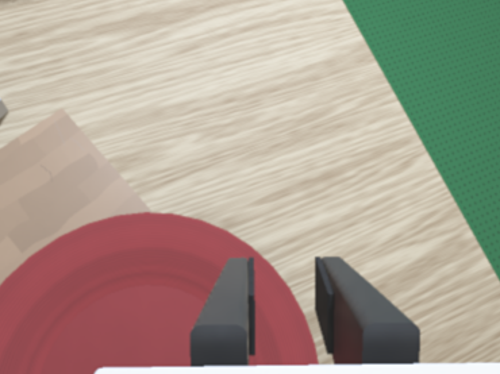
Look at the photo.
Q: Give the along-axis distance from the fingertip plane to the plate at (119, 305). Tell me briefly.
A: About 183mm, forward only.
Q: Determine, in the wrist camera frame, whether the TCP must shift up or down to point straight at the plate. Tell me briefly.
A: Down, in its own frame.
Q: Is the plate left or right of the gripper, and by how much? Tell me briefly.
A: Roughly 103mm to the left.
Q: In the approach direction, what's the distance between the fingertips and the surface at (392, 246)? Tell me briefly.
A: 242mm forward.
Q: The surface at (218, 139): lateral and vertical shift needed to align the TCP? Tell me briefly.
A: Correction is 37mm to the left and 9mm up.
